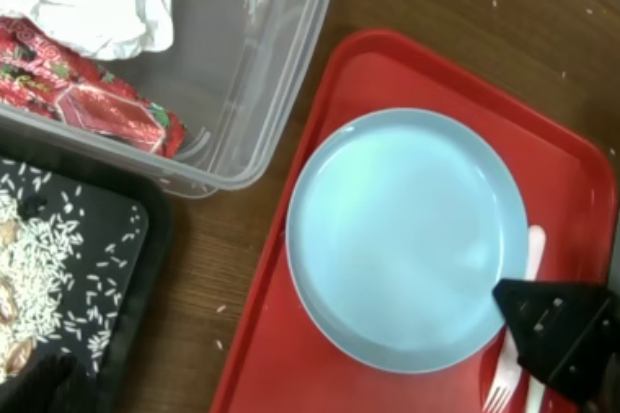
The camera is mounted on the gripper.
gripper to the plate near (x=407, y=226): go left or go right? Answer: right
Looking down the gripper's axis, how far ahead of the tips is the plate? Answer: about 278 millimetres
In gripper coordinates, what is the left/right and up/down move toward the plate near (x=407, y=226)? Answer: right by 44 millimetres, then down by 125 millimetres
